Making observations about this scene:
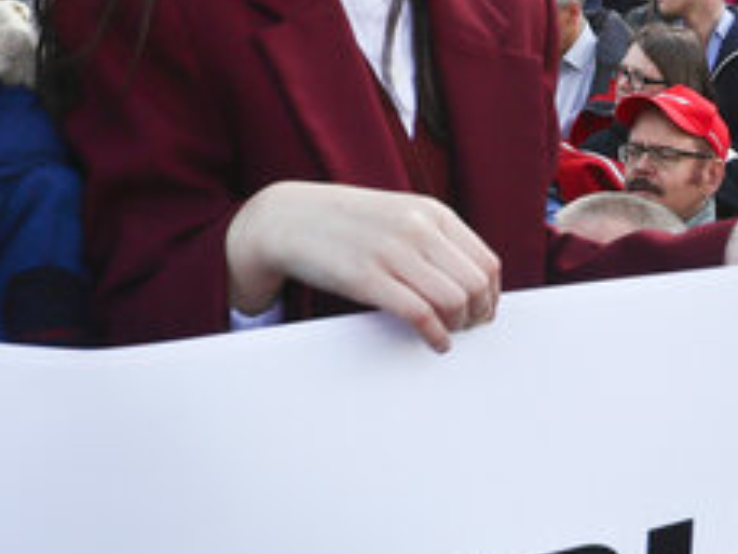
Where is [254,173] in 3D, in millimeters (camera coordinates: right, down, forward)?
(-93, -85, 1044)

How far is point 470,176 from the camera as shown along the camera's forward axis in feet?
3.73

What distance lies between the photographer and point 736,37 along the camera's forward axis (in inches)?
190

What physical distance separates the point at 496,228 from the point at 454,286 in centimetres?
25

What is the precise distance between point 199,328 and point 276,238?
3.8 inches

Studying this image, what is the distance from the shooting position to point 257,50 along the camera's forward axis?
1.02 metres

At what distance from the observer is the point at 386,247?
0.90 meters

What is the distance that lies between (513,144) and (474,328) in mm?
258

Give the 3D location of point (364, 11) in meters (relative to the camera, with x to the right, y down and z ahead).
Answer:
(0.00, -0.23, 1.11)

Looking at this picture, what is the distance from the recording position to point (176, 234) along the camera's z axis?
39.4 inches

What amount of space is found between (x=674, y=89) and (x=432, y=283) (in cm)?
299

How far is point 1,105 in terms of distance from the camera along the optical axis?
42.8 inches

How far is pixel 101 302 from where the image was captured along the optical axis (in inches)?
41.1

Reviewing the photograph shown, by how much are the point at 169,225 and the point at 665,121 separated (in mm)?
2587

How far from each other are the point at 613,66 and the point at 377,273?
436 centimetres

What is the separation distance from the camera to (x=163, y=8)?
3.36 ft

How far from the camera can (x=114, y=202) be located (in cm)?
103

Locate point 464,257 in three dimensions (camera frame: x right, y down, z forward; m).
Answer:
(0.07, -0.02, 0.92)
